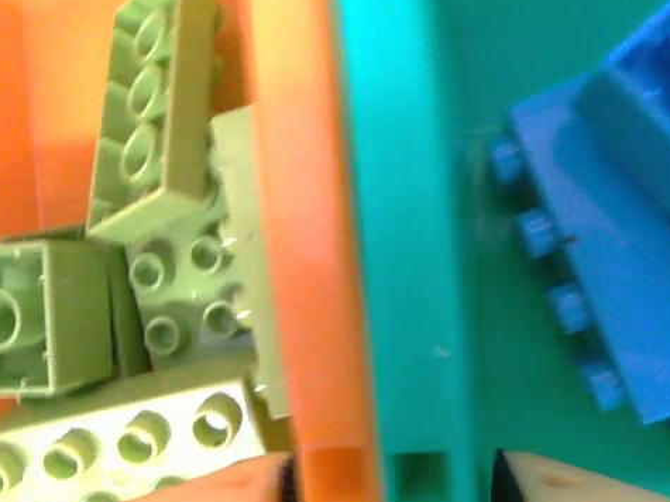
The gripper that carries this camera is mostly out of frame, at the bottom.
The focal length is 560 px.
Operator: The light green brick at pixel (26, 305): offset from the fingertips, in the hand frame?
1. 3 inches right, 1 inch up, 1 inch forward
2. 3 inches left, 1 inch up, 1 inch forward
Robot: 2. 3 inches left, 1 inch up, 1 inch forward
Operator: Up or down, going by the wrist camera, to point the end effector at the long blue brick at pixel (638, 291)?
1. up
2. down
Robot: 1. up
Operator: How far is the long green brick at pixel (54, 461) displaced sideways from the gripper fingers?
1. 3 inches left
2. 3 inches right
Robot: 1. 3 inches left
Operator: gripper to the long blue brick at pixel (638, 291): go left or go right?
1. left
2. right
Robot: 2. right
